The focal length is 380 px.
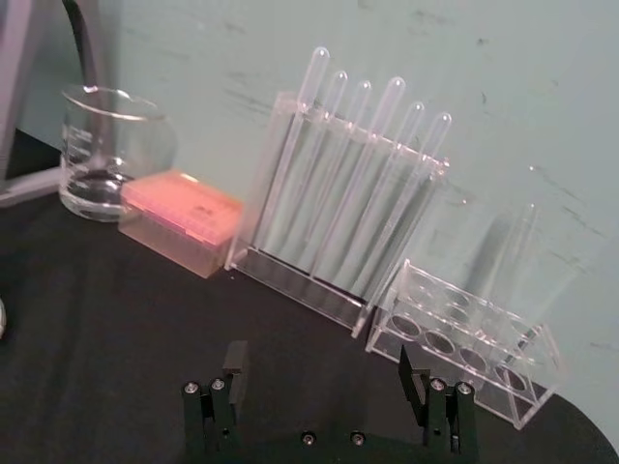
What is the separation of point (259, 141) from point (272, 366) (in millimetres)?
237

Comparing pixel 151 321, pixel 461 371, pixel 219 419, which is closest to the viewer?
pixel 219 419

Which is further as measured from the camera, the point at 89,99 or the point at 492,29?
the point at 89,99

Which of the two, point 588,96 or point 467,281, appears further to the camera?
point 467,281

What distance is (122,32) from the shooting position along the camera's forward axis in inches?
16.59

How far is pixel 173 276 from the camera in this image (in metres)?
0.365

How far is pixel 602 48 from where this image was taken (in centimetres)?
30.1

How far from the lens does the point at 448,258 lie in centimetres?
40.1

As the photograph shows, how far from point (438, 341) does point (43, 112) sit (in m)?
0.568

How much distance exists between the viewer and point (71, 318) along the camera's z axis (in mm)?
282

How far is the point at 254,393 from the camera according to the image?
0.282m

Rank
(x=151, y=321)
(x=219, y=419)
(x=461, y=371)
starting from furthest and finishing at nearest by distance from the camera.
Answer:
1. (x=461, y=371)
2. (x=151, y=321)
3. (x=219, y=419)

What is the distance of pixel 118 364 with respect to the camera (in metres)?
0.263

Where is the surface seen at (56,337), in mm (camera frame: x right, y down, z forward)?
(-175, 74, 264)

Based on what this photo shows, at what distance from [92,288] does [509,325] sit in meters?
0.409

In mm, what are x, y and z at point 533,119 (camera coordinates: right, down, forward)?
(199, -100, 332)

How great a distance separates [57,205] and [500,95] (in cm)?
44.7

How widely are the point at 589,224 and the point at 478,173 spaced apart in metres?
0.110

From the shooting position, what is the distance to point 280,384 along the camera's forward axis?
0.297 m

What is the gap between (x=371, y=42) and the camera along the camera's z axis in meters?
0.350

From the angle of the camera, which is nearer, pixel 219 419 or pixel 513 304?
pixel 219 419

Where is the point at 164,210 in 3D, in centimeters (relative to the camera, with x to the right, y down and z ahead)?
(-13.9, -2.2, 37.3)

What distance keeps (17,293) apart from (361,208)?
31.0cm
